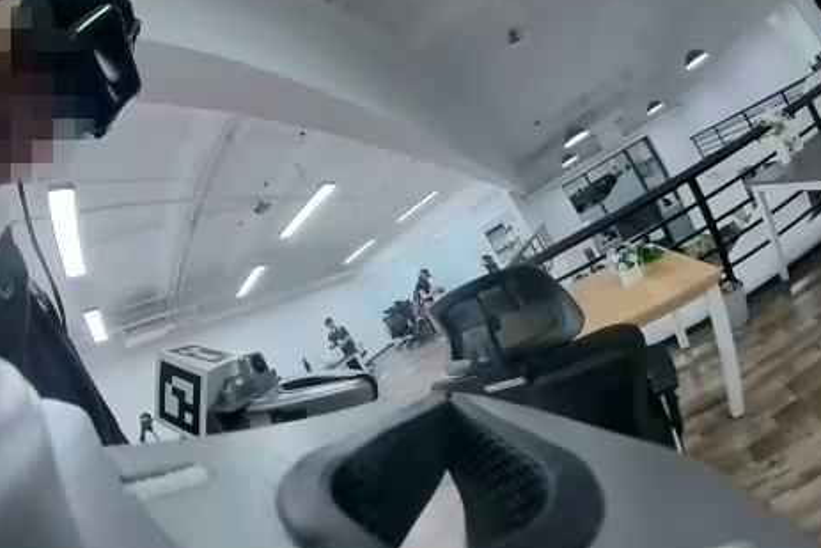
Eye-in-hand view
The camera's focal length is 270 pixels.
The railing at <690, 178> and the headrest at <513, 314>: which of them is farther from the lens? Answer in JSON.
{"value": "railing"}
30 cm of clearance, enough for the headrest at <513, 314>? Answer in JSON.
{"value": true}
